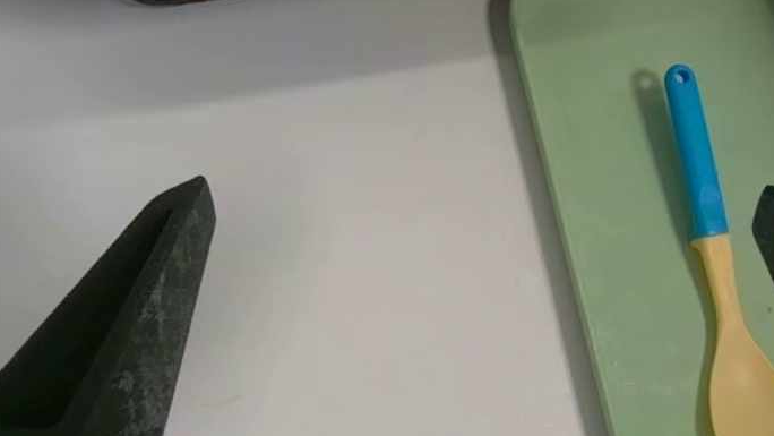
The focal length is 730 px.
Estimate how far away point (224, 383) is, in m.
0.294
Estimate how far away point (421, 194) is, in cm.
31.9
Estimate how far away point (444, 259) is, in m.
0.314
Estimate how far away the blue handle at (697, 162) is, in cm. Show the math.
True size ~ 7.8 cm
Edges: (680, 65), (710, 236)
Size in pixels = sqrt((710 - 680)**2 + (236 - 65)**2) = 174 px
Distance = focal length * true size / size in pixels = 730 * 7.8 / 174 = 32.7 cm
